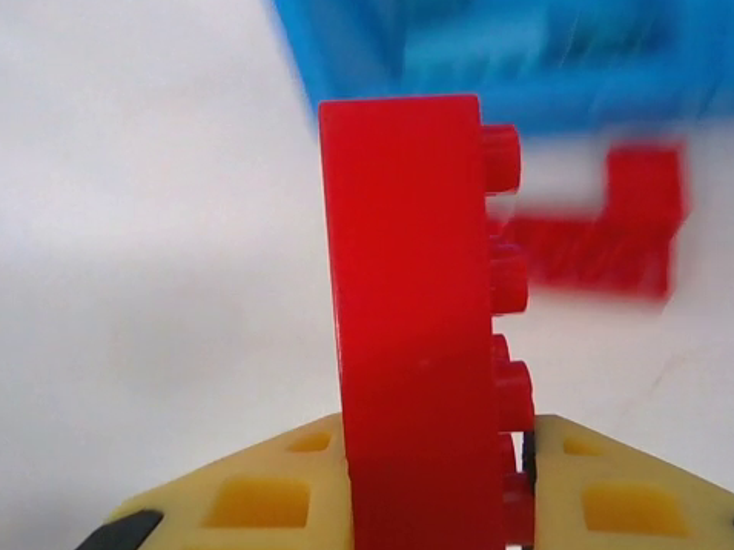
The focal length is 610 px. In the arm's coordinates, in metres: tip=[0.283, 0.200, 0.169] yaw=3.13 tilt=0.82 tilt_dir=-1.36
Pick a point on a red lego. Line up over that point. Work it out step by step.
Red lego: at (435, 392)
Spot straight below the gripper: (446, 450)
Error right in the image ~ 0.004 m
Error up in the image ~ 0.007 m
Image right, in the arm's axes = (cos(yaw), sin(yaw)) = (cos(3.13), sin(3.13)) = (-1.000, 0.012)
Image up, in the arm's axes = (-sin(yaw), cos(yaw)) = (-0.012, -1.000)
Move = error right * image right + error up * image up = 0.004 * (-1.000, 0.012) + 0.007 * (-0.012, -1.000) = (-0.004, -0.007) m
Goal = tip + move = (0.283, 0.200) + (-0.004, -0.007) = (0.279, 0.193) m
Length of the move = sqrt((-0.004)**2 + (-0.007)**2) = 0.008 m
Lined up to begin with (within 0.02 m)? 0.008 < 0.02, so yes
